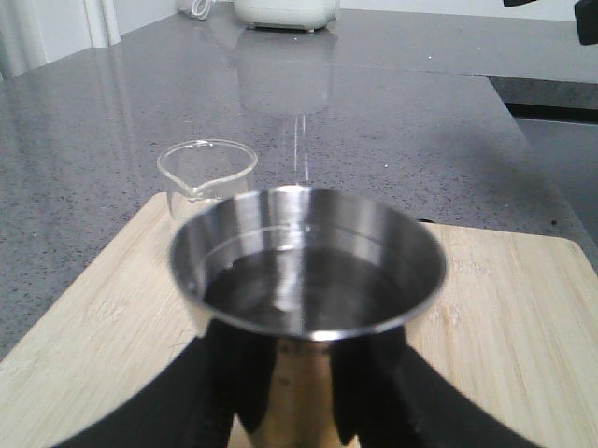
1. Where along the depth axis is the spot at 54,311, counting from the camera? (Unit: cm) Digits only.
22.5
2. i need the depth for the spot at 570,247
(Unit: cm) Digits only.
28.0
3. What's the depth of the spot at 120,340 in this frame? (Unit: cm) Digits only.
21.1
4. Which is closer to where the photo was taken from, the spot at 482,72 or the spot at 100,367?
spot at 100,367
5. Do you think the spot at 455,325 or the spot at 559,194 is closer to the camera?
spot at 455,325
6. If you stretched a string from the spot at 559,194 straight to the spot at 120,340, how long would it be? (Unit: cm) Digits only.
34.3
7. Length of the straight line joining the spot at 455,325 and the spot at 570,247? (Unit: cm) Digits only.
10.9
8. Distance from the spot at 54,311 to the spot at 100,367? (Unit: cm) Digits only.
4.6
